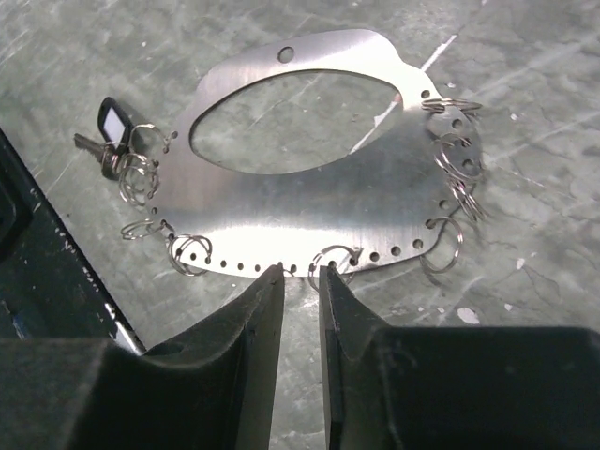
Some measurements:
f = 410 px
Checking: how far is the black-headed key at pixel (109, 127) from my camera right now?
Answer:
24.8 centimetres
Depth of the point at (61, 54) from the viewer?
Answer:
27.8 centimetres
Depth to the point at (82, 104), please.
Answer:
26.4 centimetres
What depth does the camera see the point at (553, 27) at?
Answer:
15.6 centimetres
Give me the range from the camera to the point at (423, 298).
Answer:
16.7 centimetres
Range to the point at (427, 299)?
Answer:
16.6 centimetres
At what distance from the camera does the point at (70, 21) appear?
Answer:
27.8 centimetres
For this image, is the point at (562, 92) less than 10 centimetres away from the camera?
Answer:
no
